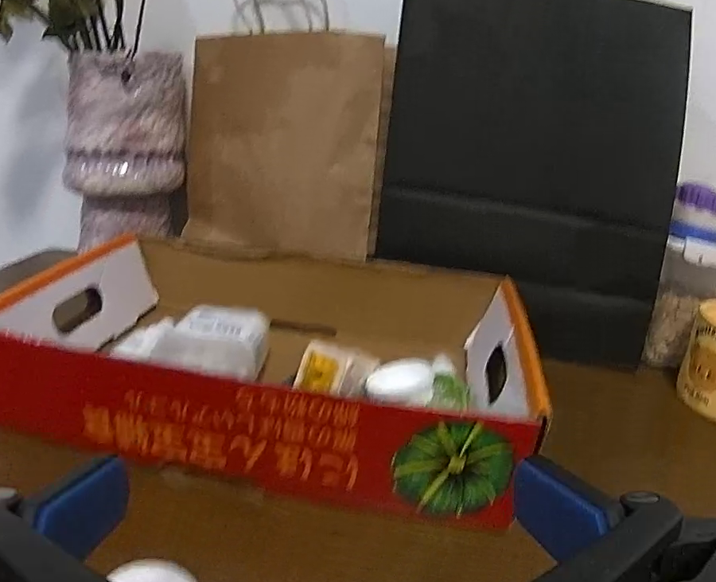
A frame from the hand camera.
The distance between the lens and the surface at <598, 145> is 17.9 in.
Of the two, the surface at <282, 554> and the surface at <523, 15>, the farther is the surface at <523, 15>.
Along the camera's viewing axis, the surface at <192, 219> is 24.5 in out.
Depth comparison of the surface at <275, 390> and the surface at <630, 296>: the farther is the surface at <630, 296>.
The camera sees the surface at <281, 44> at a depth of 21.4 in.
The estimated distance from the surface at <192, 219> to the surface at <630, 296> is 17.6 in.
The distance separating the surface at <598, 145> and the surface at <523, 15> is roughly 4.9 in.
